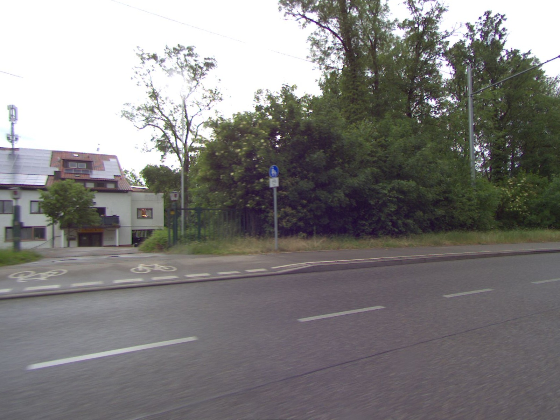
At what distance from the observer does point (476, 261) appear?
9995 mm

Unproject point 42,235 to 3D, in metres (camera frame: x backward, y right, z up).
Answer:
(-38.94, -26.92, -2.74)

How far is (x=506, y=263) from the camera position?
980 centimetres

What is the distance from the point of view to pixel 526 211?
2604cm

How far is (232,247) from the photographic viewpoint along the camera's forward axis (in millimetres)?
11598

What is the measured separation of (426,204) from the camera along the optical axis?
60.1 ft

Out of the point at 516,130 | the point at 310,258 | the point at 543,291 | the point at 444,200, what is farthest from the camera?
the point at 516,130

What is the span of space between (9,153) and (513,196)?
197 feet

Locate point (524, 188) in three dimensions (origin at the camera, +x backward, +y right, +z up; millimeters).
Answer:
(-30302, 21417, 1777)

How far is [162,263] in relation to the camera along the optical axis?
8499 millimetres

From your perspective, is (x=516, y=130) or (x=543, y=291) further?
(x=516, y=130)

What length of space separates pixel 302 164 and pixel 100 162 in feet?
157

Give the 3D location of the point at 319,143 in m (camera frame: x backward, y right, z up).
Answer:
(-15.25, 1.74, 2.83)

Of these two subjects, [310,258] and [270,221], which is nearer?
[310,258]

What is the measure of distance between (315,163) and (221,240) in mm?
4993

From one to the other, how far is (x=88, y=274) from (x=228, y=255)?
3.88 metres

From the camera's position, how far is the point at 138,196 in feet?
151

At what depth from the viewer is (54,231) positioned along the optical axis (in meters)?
39.5

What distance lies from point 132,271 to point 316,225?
9378 millimetres

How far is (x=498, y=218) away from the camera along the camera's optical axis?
27594 mm

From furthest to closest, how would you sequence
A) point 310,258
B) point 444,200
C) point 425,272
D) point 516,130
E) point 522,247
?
point 516,130 > point 444,200 > point 522,247 > point 310,258 > point 425,272

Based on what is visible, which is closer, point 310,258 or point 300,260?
point 300,260

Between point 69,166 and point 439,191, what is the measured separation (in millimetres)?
49175
